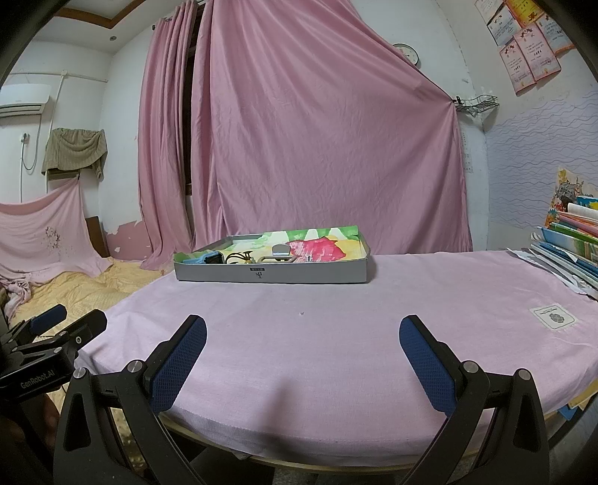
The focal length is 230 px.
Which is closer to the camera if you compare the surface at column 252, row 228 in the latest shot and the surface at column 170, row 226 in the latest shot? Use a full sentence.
That would be the surface at column 252, row 228 in the latest shot.

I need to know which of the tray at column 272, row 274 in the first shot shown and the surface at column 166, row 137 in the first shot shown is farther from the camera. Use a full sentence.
My answer is the surface at column 166, row 137 in the first shot shown.

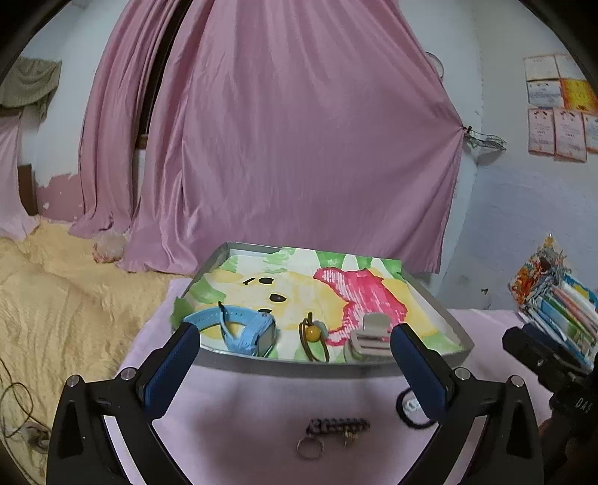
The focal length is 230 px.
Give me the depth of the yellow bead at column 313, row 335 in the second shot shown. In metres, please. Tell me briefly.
It's roughly 0.238 m from the lens.

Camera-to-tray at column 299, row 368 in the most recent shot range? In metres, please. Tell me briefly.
Estimated at 0.182 m.

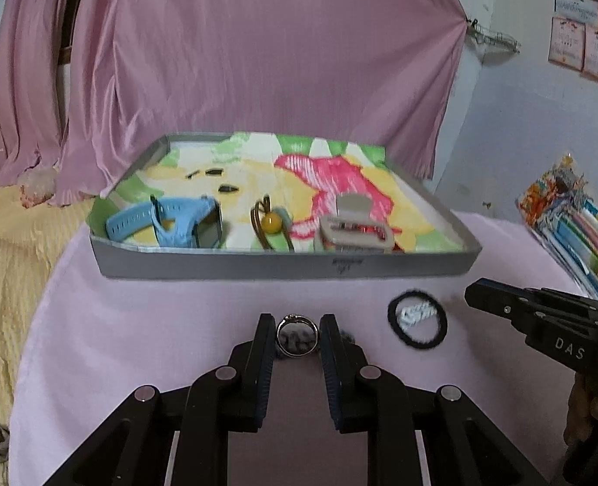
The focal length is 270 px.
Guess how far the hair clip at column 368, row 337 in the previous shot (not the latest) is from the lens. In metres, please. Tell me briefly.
0.223 m from the camera.

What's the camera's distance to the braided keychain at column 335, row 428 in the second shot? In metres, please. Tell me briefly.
The depth is 0.145 m.

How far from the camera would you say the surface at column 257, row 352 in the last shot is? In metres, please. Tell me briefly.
It's 0.085 m away.

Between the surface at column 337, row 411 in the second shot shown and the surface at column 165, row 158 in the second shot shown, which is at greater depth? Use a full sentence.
The surface at column 165, row 158 in the second shot shown is further away.

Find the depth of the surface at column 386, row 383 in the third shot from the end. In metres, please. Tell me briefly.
It's roughly 0.141 m from the lens.

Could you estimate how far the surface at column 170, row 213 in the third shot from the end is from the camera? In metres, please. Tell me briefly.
1.490 m.

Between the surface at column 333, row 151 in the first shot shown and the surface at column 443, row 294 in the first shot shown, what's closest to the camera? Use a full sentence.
Pretty sure it's the surface at column 443, row 294 in the first shot shown.

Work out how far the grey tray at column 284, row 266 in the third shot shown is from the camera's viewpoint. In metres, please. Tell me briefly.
About 0.179 m.

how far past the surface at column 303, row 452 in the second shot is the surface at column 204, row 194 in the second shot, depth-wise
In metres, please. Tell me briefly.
0.725 m.

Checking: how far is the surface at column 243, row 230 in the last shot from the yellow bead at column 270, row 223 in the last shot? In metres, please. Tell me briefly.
I'd say 0.026 m.

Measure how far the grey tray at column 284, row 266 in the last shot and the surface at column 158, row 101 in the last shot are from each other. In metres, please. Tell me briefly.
Straight line: 0.847 m.

